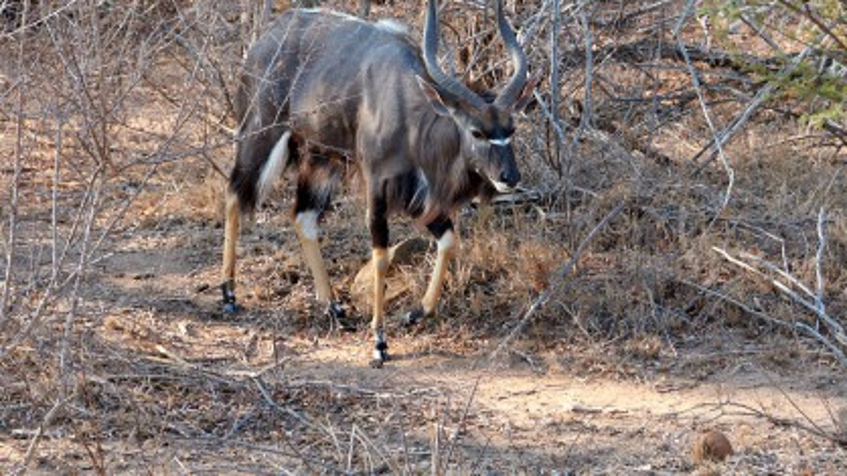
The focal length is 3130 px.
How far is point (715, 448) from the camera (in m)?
12.164
